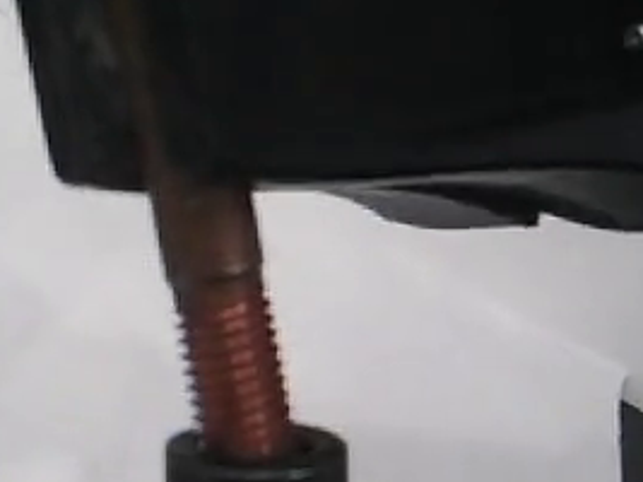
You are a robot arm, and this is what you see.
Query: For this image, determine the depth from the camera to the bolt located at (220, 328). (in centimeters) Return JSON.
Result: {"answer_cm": 11.0}
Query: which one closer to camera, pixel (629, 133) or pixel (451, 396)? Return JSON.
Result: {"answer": "pixel (629, 133)"}
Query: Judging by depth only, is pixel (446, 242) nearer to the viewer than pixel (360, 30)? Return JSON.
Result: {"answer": false}
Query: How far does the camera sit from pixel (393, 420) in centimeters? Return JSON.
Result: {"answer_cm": 54.4}
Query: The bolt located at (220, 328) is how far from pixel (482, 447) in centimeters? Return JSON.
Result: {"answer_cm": 46.5}
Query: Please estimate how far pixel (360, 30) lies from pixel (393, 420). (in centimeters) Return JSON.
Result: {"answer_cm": 45.0}
